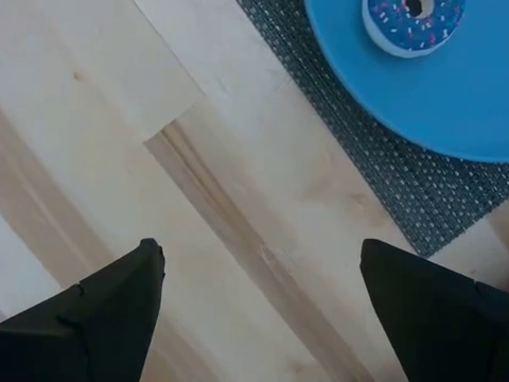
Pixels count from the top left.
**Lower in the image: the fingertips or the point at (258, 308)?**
the point at (258, 308)

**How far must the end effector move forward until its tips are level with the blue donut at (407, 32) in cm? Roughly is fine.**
9 centimetres

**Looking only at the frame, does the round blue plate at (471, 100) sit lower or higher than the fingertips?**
higher

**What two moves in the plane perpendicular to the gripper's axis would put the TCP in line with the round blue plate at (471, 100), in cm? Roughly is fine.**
right: 12 centimetres; up: 4 centimetres

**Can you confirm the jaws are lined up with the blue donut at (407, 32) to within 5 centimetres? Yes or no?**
no

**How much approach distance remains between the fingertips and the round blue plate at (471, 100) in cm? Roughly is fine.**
9 centimetres

